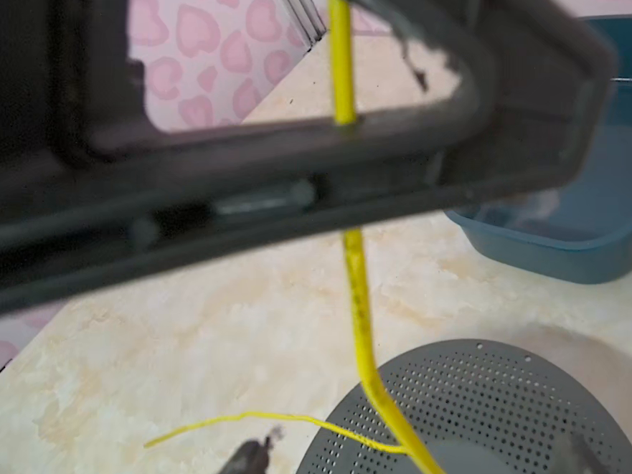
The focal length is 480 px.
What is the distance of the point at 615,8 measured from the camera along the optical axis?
1.509 ft

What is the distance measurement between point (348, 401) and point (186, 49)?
62.6 cm

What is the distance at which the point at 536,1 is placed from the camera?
0.041m

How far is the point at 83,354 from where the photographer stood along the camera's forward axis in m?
0.605

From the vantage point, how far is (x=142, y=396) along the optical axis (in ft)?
1.692

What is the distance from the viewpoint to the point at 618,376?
290 mm

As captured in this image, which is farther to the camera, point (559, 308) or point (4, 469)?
point (4, 469)

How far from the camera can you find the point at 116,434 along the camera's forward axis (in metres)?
0.505

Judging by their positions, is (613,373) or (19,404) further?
(19,404)

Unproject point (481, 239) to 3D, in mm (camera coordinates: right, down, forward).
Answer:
(129, 2, 357)

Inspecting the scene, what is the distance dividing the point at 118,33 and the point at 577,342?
1.112ft

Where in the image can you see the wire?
(360, 308)

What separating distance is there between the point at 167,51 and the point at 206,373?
1.573 ft

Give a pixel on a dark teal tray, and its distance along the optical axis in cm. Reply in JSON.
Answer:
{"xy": [617, 235], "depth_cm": 27.2}

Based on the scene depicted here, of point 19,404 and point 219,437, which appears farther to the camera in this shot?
point 19,404

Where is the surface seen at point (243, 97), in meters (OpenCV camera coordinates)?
(-0.117, -0.226, 0.847)

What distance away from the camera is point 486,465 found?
0.247 meters

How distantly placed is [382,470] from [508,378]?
0.276ft

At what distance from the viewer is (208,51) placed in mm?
791
